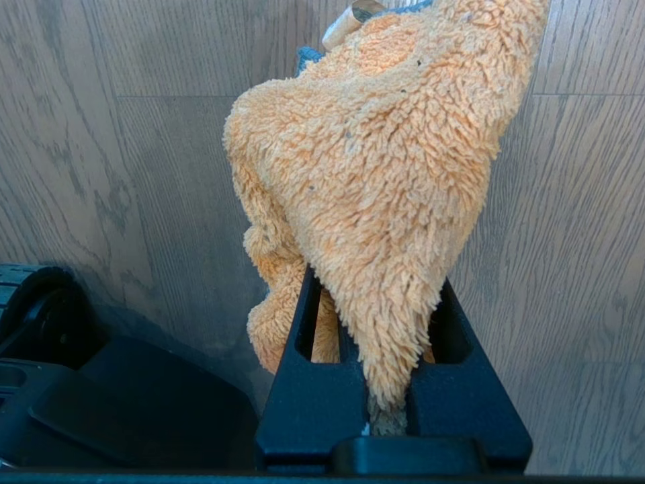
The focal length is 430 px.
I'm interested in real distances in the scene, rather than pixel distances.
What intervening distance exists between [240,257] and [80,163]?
186 mm

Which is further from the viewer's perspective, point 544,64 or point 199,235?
point 199,235

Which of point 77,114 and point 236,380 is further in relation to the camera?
point 236,380

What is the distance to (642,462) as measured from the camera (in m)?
0.592

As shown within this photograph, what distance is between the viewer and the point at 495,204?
1.421ft

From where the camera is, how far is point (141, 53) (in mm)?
388

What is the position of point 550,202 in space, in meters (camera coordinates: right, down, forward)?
(0.231, -0.040, 0.430)

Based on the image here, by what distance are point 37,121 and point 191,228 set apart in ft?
0.576

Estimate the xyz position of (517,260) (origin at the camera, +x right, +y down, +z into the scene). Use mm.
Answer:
(210, 20, 461)

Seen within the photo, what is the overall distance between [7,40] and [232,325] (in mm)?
354

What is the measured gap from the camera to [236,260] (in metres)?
0.480

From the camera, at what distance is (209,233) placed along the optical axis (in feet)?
1.532

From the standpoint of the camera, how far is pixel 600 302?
48.0 centimetres

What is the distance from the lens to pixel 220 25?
14.70 inches

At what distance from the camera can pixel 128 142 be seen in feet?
1.397

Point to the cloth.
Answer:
[372, 168]

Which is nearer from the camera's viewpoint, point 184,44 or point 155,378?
point 184,44

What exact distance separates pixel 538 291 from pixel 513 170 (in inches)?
5.92
